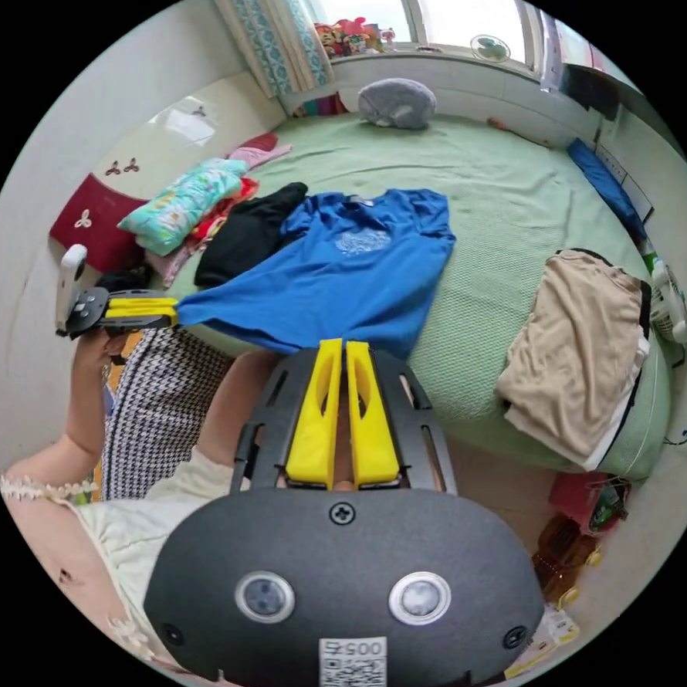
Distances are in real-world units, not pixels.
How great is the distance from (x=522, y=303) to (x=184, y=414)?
1.238 metres

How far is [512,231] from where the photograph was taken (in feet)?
1.317

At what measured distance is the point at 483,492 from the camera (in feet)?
1.997

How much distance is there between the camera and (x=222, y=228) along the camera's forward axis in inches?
21.68

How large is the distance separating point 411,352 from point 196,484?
0.538m

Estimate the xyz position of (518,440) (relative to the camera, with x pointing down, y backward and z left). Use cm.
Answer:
(18.1, -29.8, -32.8)

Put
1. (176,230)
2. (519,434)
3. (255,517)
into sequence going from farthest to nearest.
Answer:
(176,230), (519,434), (255,517)

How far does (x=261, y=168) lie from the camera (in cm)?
84.7

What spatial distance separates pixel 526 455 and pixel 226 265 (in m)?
0.833

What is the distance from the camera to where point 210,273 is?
0.528 m

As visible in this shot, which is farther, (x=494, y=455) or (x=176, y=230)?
(x=176, y=230)

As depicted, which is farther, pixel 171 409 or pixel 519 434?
pixel 171 409

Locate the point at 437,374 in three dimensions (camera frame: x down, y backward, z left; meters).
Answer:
(0.055, -0.359, -0.167)

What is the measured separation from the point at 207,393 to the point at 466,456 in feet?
3.828

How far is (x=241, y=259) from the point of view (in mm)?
515

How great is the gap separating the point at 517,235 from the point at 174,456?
1.519 metres

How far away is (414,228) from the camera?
0.462 meters

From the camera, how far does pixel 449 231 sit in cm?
44.1

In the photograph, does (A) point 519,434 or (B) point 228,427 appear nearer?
(A) point 519,434

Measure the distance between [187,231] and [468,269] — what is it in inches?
36.21

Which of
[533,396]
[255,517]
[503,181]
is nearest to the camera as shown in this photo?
[255,517]

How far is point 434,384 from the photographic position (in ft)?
1.171

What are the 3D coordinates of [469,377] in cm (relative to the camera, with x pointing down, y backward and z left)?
(6.0, -33.9, -22.3)
